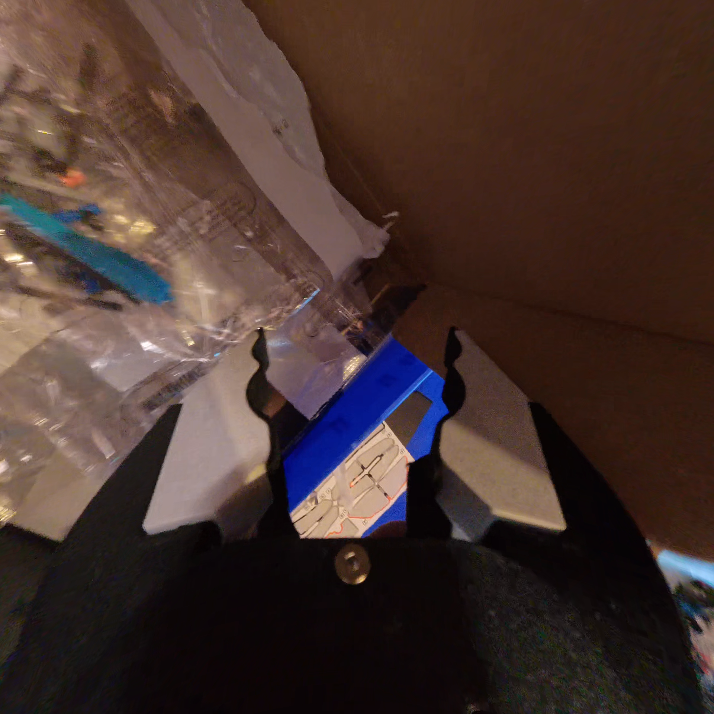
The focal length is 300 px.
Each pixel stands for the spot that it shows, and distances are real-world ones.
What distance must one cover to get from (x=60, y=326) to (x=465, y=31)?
0.627ft

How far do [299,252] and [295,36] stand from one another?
9.3 cm

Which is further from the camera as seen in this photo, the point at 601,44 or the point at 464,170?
the point at 464,170

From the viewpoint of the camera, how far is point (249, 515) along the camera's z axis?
68 mm

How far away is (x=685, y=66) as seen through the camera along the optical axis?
1.99 inches

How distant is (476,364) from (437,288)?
0.122 m

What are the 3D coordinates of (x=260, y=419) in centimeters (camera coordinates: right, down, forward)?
(-2.6, 1.7, 8.1)

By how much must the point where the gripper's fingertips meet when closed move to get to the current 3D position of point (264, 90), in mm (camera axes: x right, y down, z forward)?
(-50, -129, 9)

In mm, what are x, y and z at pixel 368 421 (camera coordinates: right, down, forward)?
(7, 39, 179)

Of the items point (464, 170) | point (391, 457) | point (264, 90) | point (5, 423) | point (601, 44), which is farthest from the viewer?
point (391, 457)

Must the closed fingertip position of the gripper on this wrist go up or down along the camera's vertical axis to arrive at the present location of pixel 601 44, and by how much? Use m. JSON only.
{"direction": "up", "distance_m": 0.044}

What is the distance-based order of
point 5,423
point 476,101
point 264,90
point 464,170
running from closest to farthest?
point 476,101
point 464,170
point 5,423
point 264,90

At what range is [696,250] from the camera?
7.0 centimetres

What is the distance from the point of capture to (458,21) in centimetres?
7.4

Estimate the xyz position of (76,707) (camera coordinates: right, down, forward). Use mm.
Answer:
(-34, 42, 36)

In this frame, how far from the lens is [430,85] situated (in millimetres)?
95

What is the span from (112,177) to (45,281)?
5.7 centimetres

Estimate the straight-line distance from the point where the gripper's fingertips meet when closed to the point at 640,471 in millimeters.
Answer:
113

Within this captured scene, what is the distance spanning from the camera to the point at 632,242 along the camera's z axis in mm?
80

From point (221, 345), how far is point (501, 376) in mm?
145

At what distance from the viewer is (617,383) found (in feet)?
0.299

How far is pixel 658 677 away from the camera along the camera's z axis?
0.136 feet

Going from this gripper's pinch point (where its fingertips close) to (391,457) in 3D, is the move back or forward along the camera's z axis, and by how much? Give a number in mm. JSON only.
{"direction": "forward", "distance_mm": 140}

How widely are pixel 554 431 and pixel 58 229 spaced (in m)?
0.208

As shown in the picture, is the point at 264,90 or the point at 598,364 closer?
the point at 598,364

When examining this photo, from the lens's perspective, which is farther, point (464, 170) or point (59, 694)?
point (464, 170)

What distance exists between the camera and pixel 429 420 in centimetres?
31.9
